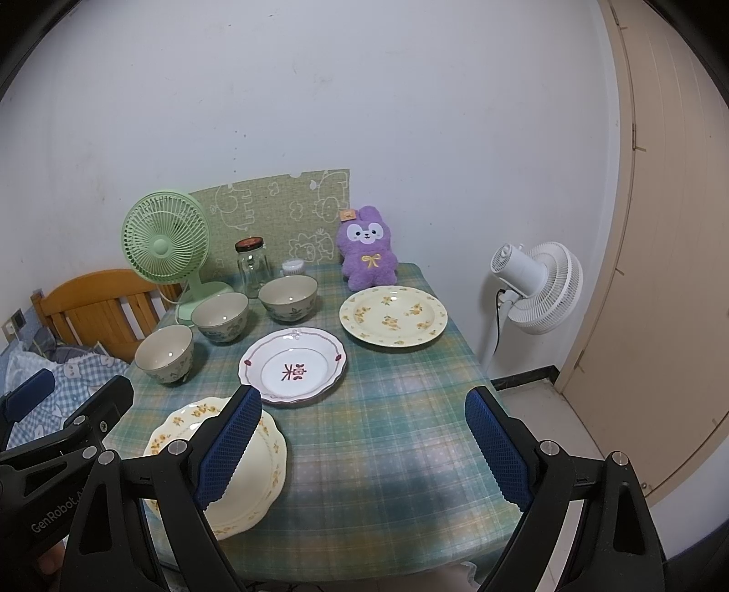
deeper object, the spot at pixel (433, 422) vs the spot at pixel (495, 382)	the spot at pixel (495, 382)
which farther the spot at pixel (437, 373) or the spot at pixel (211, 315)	the spot at pixel (211, 315)
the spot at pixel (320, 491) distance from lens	28.1 cm
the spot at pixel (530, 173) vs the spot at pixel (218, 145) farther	the spot at pixel (530, 173)
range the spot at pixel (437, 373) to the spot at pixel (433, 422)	9.8 cm
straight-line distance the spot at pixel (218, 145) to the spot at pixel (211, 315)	44.9 cm
